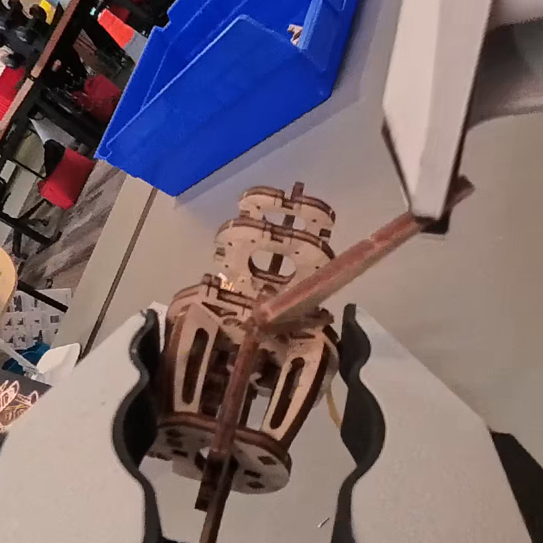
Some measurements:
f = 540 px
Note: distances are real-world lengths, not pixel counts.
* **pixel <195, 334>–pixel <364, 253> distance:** 4 centimetres.
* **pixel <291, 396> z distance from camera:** 12 centimetres.
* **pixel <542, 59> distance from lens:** 14 centimetres.
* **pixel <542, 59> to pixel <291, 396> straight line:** 10 centimetres.
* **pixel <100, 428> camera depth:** 9 centimetres.
